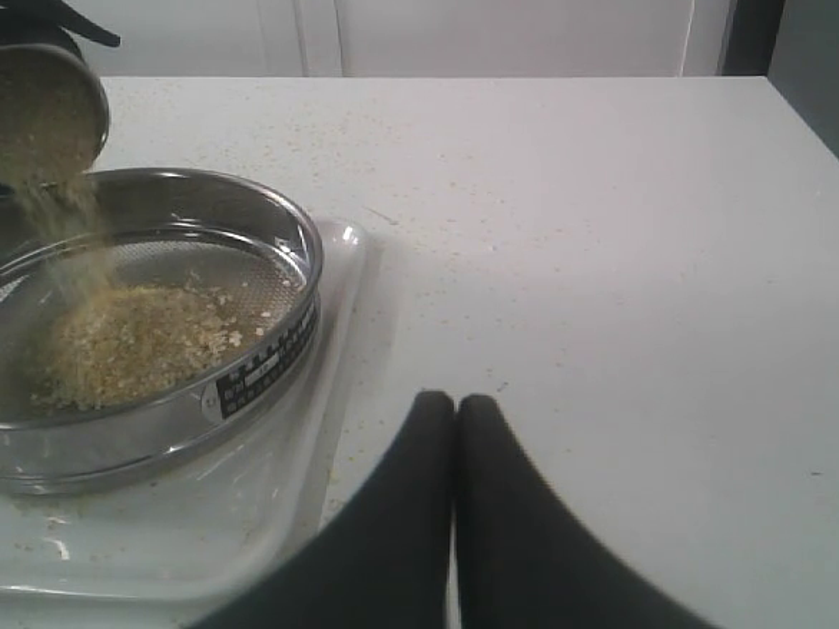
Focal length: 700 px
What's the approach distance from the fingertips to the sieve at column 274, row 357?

20.1 centimeters

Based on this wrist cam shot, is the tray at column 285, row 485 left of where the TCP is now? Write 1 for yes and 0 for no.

1

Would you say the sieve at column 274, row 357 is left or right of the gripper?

left

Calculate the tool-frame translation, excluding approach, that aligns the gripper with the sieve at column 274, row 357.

left 8.5 centimeters, down 9.3 centimeters

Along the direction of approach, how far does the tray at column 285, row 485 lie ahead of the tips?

16.1 centimeters

